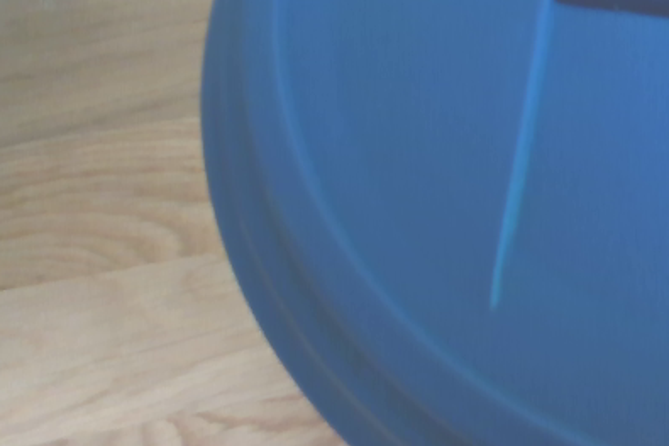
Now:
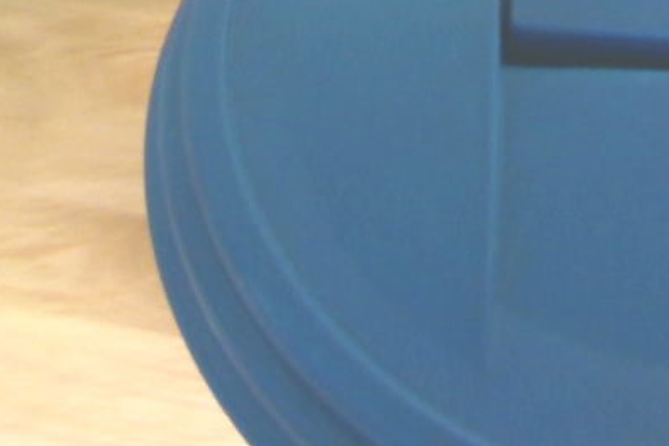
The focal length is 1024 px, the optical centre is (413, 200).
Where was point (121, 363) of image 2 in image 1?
out of view
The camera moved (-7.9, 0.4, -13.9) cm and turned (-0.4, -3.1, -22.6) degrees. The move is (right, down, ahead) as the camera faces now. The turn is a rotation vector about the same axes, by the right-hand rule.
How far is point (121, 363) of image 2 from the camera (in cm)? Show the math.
Match in image 1: out of view, so can't triangulate
Estimated depth: about 43.4 cm
